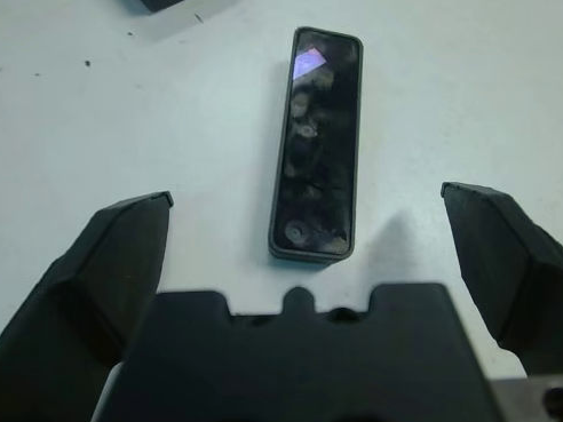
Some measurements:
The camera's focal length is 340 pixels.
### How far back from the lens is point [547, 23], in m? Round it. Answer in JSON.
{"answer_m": 0.17}

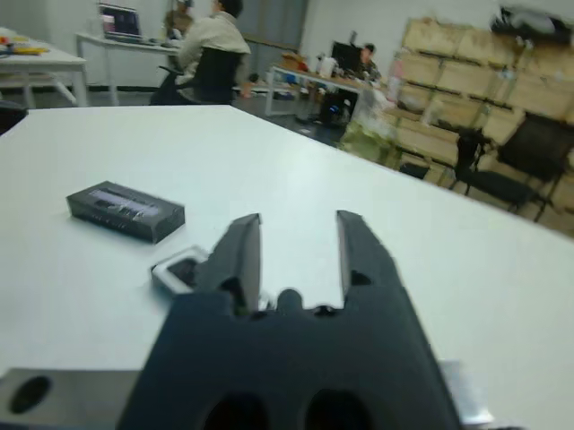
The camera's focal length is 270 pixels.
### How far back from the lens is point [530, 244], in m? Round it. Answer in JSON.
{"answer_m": 0.45}

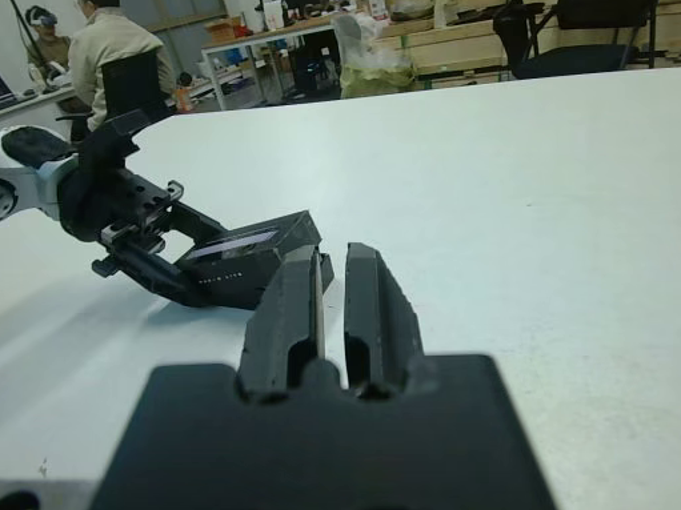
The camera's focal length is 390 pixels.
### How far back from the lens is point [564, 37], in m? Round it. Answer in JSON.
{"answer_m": 2.26}

